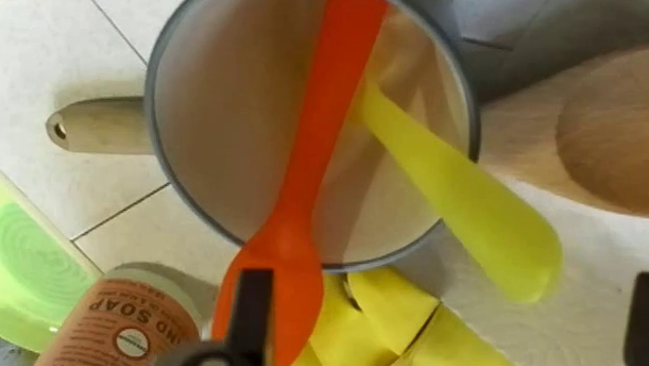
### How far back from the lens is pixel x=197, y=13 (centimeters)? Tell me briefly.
The camera sees pixel x=197, y=13 at a depth of 21.4 cm.

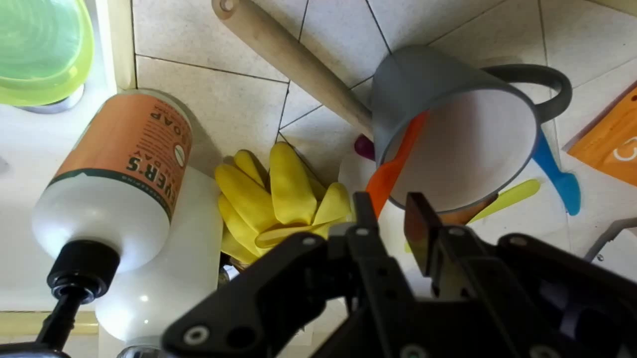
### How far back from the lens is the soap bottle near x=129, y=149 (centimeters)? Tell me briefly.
The camera sees the soap bottle near x=129, y=149 at a depth of 21.3 cm.

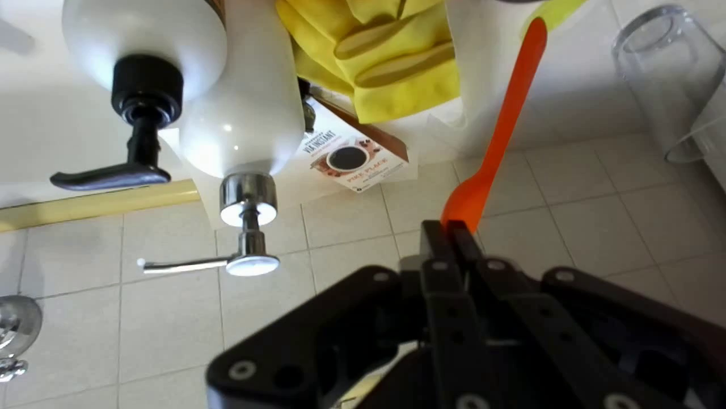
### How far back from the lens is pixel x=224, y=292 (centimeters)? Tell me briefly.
The camera sees pixel x=224, y=292 at a depth of 48.5 cm.

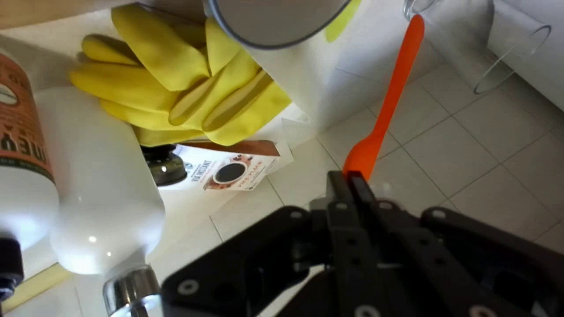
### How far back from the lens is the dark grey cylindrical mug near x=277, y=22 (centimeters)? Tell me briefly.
The camera sees the dark grey cylindrical mug near x=277, y=22 at a depth of 17.5 cm.

